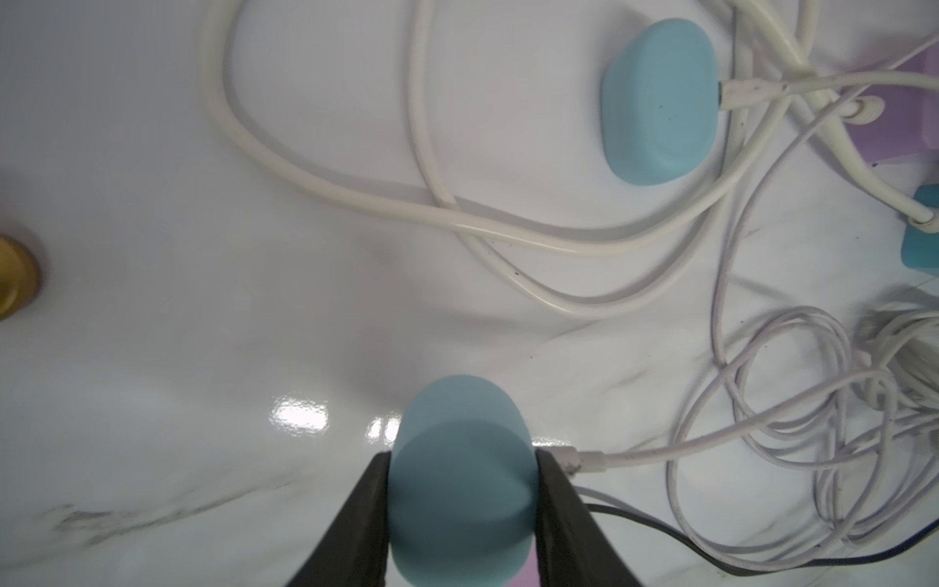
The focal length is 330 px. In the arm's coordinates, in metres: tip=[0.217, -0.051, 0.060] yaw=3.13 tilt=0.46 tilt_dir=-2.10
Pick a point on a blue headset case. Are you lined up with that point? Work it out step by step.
Blue headset case: pixel (459, 493)
Going straight down, the gripper lands at: (465, 472)
Offset right in the picture ≈ -0.006 m
Offset up in the picture ≈ 0.009 m (as if seen from straight overhead; perspective puts the point's pixel below the landing spot)
Picture right, in the arm's axes = (cos(yaw), sin(yaw)) = (cos(3.13), sin(3.13)) = (-1.000, 0.012)
Picture up, in the arm's axes = (-sin(yaw), cos(yaw)) = (-0.012, -1.000)
Move = offset right × picture right + offset up × picture up = -0.006 × (-1.000, 0.012) + 0.009 × (-0.012, -1.000) = (0.006, -0.009) m
Goal = tip + move = (0.217, -0.051) + (0.006, -0.009) = (0.223, -0.060) m
Length of the move = √(0.006² + (-0.009)²) = 0.011 m
Lined up (within 0.02 m)? 0.011 < 0.02, so yes
